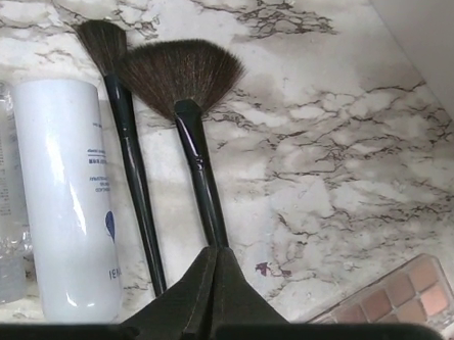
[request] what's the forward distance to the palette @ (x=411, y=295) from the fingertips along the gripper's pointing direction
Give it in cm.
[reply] 5.1 centimeters.
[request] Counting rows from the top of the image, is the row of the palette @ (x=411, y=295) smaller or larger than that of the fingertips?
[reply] Larger.
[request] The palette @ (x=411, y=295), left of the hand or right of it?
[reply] Right.
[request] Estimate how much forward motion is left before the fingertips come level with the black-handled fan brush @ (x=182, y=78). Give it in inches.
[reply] 5.5 inches.
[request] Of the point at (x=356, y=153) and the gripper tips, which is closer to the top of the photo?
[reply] The point at (x=356, y=153).
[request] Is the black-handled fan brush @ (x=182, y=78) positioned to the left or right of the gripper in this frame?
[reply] Left.
